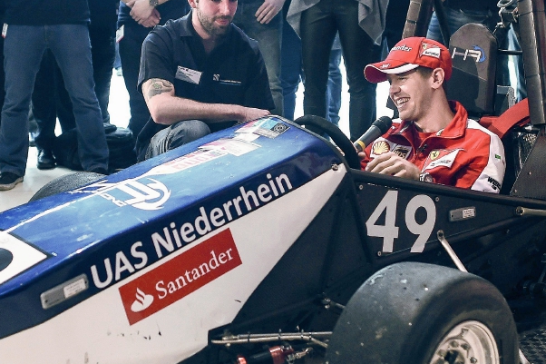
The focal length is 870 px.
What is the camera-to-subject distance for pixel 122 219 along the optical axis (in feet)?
6.91

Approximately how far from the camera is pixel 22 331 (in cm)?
189

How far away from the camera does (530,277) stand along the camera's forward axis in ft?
9.83

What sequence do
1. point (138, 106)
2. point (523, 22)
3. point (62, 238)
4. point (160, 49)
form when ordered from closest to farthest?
point (62, 238)
point (523, 22)
point (160, 49)
point (138, 106)

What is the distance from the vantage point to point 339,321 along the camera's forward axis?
1979 mm

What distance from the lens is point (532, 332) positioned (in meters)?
2.82

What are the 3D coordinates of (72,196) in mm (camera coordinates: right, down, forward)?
(-524, 37, 2306)

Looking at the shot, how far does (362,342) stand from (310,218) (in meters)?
0.53

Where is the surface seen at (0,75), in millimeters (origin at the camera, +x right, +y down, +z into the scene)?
(-1784, -697, 5784)

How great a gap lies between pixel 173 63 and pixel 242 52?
286 mm

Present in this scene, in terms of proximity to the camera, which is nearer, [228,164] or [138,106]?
[228,164]

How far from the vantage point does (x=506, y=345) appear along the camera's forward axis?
2.11 m

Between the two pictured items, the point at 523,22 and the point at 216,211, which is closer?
the point at 216,211

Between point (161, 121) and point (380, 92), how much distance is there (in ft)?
25.5

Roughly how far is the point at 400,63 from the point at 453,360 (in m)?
1.09

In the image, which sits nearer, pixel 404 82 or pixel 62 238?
pixel 62 238

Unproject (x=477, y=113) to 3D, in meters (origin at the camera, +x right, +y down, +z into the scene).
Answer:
(0.73, -0.24, 3.10)

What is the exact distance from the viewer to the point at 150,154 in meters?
3.31

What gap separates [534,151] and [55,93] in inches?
157

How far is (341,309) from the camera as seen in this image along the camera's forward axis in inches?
95.0

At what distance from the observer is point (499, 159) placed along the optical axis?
2.82 metres

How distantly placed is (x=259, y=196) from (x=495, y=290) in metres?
0.64

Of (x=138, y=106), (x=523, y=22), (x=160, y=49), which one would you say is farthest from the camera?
(x=138, y=106)
